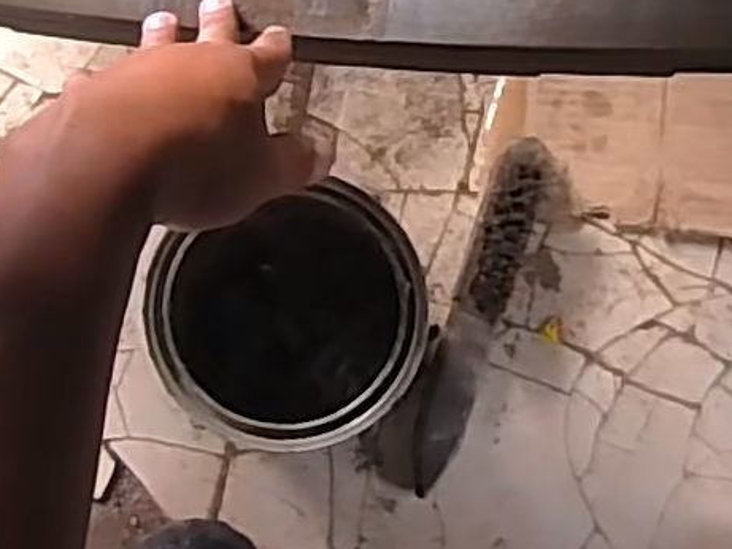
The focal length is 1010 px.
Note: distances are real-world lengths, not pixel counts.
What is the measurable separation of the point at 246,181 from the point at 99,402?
105 mm

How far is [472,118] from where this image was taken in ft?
2.331

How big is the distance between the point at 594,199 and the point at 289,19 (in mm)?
317

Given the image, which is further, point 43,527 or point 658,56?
point 658,56

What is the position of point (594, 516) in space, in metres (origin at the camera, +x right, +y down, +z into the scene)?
(0.141, 0.154, 0.675)

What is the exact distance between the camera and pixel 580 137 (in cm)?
70.6

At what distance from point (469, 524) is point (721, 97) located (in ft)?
1.070

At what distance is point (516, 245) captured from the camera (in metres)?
0.655

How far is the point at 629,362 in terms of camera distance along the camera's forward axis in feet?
2.290

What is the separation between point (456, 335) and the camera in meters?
0.673

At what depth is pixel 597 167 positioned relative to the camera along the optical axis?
705mm

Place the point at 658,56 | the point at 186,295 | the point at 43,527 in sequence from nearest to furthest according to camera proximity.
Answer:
the point at 43,527, the point at 658,56, the point at 186,295

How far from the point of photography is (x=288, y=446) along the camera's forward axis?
53.0 centimetres

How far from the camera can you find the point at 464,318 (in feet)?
2.199

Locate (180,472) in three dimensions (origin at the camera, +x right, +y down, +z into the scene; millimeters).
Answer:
(-128, 136, 682)

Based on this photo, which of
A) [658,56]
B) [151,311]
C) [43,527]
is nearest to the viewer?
[43,527]

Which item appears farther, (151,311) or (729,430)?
(729,430)

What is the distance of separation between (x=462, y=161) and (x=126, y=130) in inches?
17.21

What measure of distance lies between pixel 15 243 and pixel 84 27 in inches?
8.03

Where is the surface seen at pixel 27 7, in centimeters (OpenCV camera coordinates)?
(-15.3, -12.1, 43.8)

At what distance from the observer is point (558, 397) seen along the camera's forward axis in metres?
0.687

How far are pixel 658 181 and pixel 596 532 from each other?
0.756 feet
